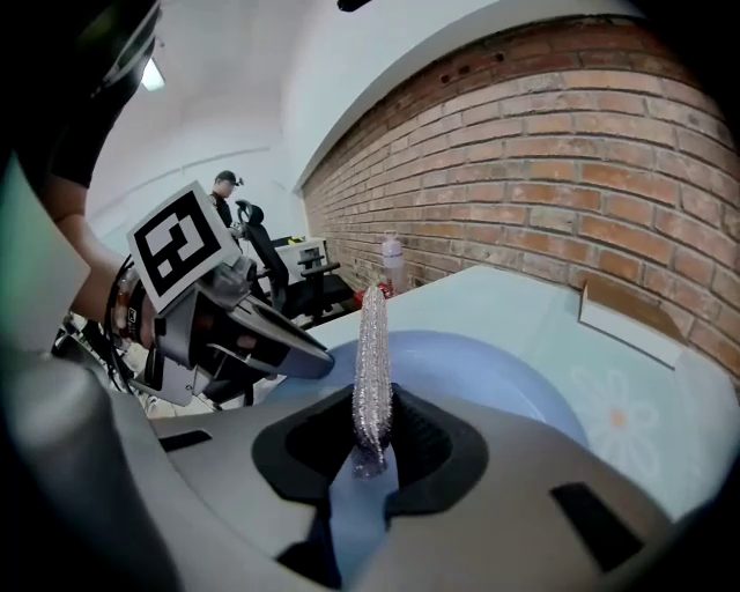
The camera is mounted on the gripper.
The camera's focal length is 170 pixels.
### depth from camera for the surface at (x=252, y=184)
roughly 174.8 centimetres

### Quick one: depth of the surface at (x=531, y=302)?
roughly 27.5 centimetres

### How much distance separates the camera from the surface at (x=338, y=355)?
roughly 17.4 centimetres

